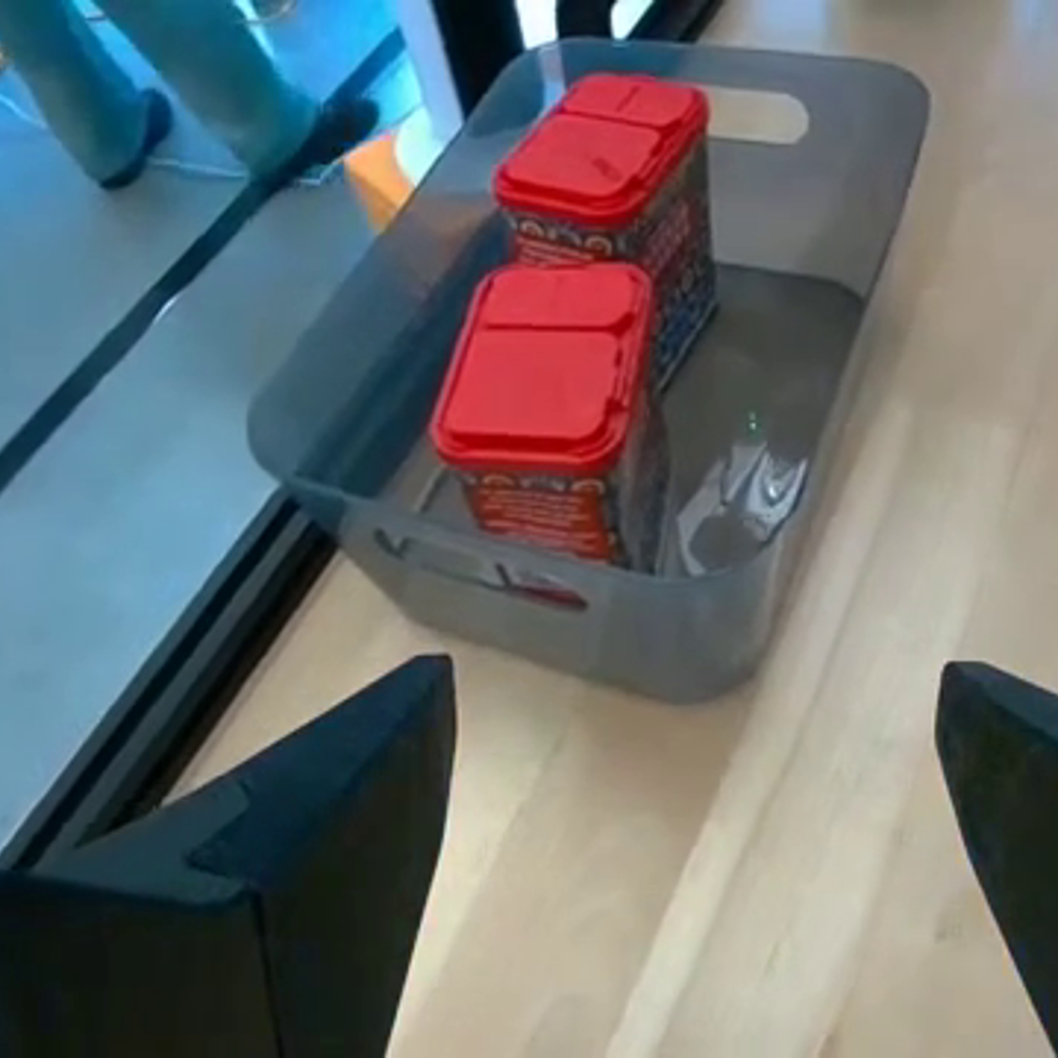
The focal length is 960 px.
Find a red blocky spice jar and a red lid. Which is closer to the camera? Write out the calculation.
Red blocky spice jar: at (601, 180), depth ≈ 27.1 cm
Red lid: at (542, 386), depth ≈ 23.0 cm
Depths: 23.0 < 27.1
Closer: red lid
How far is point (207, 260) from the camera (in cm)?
184.7
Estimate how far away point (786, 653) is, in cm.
27.7
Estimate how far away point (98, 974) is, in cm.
4.4
